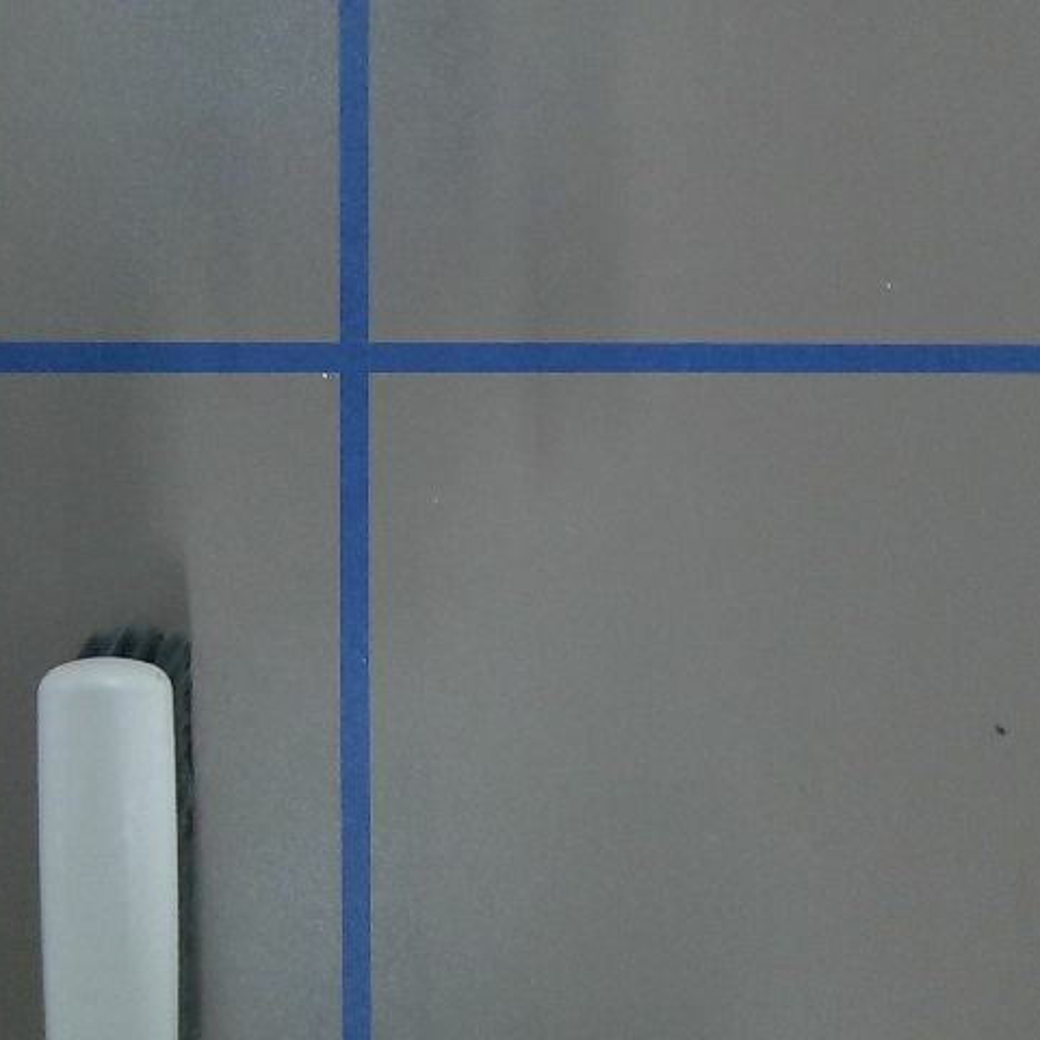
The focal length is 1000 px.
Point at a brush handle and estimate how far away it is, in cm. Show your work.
Location: (111, 898)
Edge pixels: (40, 848), (176, 848)
Apparent size = 176 − 40 = 136 px
Physical size ≈ 3.8 cm
Depth = focal length × physical size ÷ apparent size = 1000 × 3.8 ÷ 136 = 27.9 cm
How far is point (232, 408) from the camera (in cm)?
33.4
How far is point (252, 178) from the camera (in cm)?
33.0
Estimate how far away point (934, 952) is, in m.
0.359
